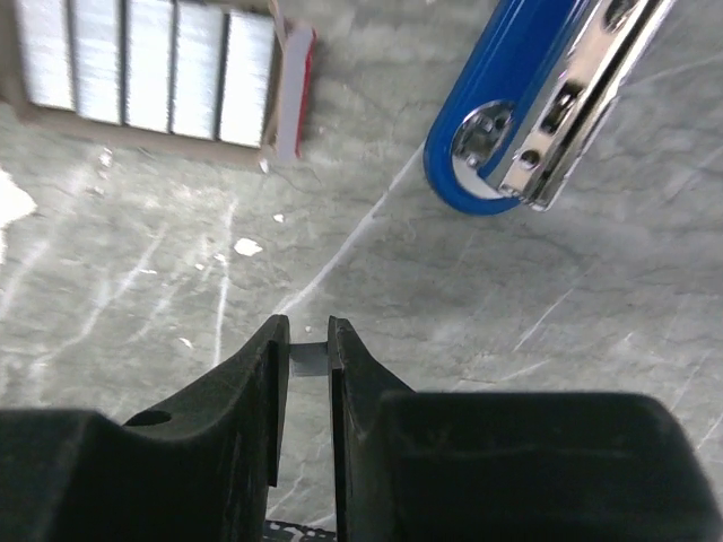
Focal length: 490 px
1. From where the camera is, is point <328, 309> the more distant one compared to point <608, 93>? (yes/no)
Yes
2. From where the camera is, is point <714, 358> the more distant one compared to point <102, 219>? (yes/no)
Yes
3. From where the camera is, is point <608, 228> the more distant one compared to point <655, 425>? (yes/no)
Yes
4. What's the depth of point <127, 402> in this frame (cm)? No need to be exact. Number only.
19
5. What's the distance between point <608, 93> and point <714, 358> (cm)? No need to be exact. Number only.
13
